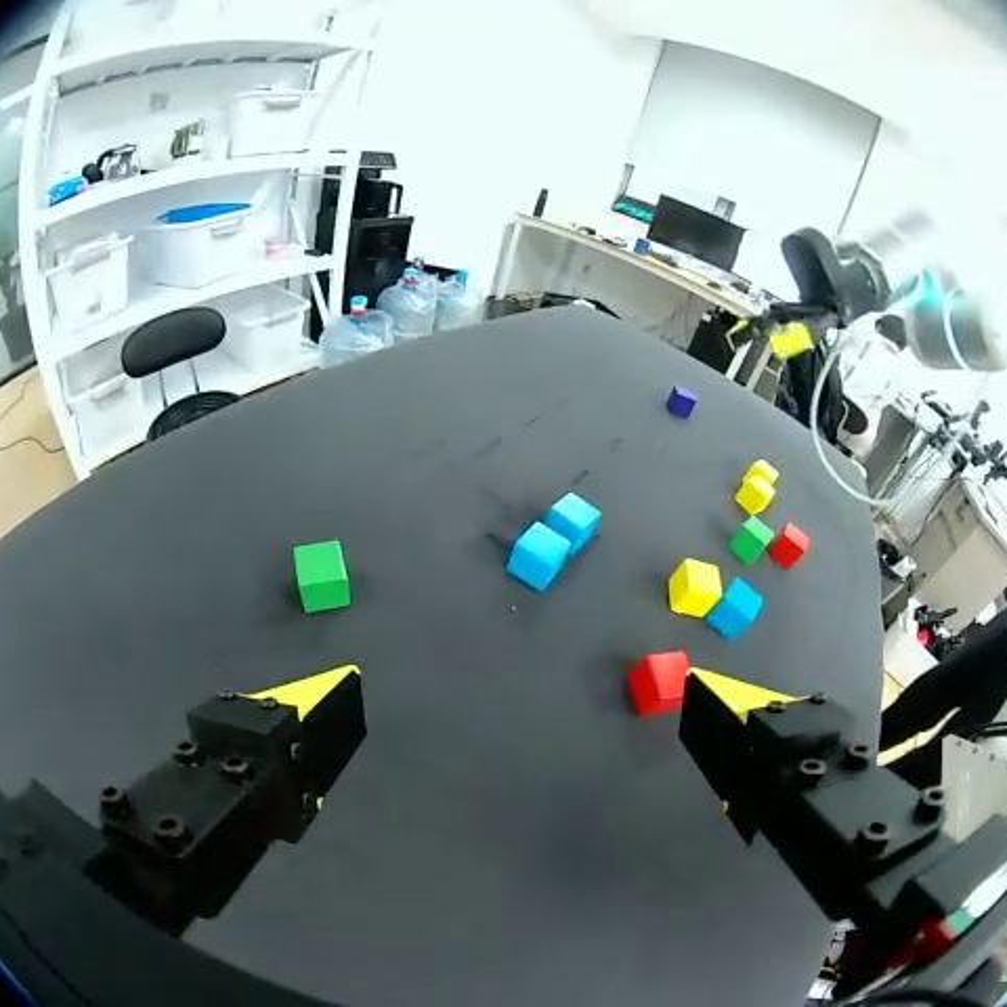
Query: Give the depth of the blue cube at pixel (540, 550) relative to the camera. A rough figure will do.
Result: 11 inches
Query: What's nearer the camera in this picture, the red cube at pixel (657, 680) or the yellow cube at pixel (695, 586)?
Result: the red cube
